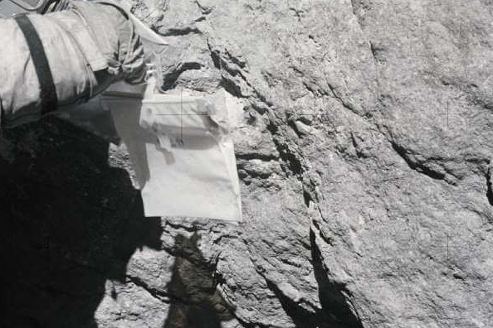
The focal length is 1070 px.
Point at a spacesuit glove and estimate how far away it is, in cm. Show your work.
Position in the image: (114, 39)
Endpoints: (88, 2), (142, 82)
Size in pixels = sqrt((142 - 88)^2 + (82 - 2)^2) = 97 px
Actual size ≈ 12.8 cm
Depth = focal length * actual size / size in pixels = 1070 * 12.8 / 97 = 141.2 cm
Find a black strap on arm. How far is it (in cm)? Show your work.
Position in the image: (39, 65)
Endpoints: (24, 14), (52, 109)
Size in pixels = sqrt((52 - 24)^2 + (109 - 14)^2) = 99 px
Actual size ≈ 12.4 cm
Depth = focal length * actual size / size in pixels = 1070 * 12.4 / 99 = 134.0 cm
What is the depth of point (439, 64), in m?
1.338
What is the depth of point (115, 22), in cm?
140.5
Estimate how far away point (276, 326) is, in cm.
166.1
